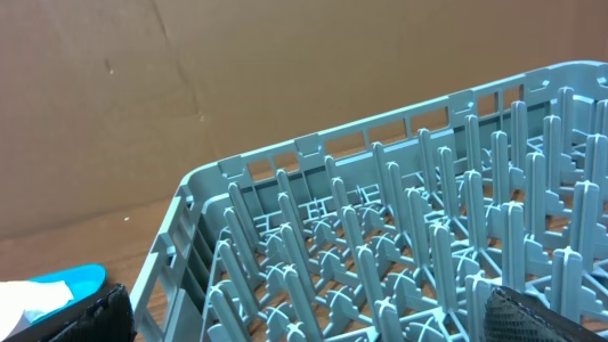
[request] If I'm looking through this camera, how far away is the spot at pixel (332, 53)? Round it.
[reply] 55 centimeters
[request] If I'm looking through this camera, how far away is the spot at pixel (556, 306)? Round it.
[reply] 23 centimeters
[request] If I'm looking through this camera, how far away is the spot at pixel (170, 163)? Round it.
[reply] 62 centimeters
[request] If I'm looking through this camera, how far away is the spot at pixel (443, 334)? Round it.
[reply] 26 centimeters
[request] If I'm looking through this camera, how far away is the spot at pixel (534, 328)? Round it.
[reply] 7 centimeters
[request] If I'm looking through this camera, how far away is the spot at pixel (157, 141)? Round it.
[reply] 60 centimeters
